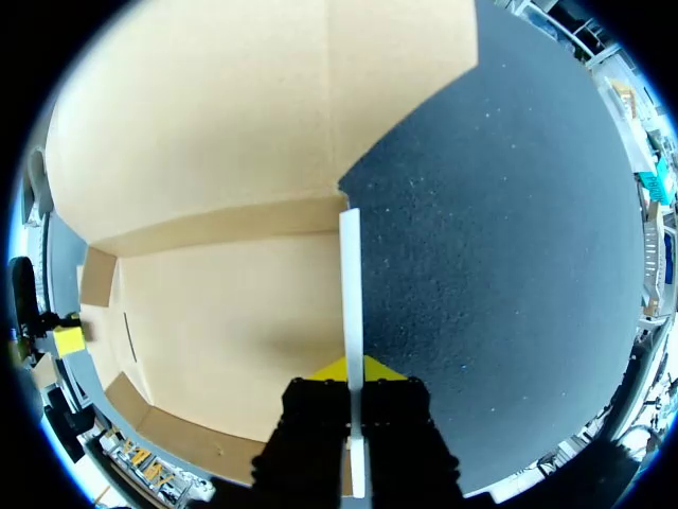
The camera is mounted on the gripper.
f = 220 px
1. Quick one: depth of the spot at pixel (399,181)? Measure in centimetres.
Estimated at 10.3 centimeters.
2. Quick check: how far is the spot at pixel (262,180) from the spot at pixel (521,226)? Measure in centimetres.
Roughly 15.1 centimeters in a straight line.
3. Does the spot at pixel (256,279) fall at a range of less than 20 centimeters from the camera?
yes
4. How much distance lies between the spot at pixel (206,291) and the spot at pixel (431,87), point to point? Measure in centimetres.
I'd say 18.6 centimeters.
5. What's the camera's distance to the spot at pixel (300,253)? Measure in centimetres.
10.5 centimeters or so.
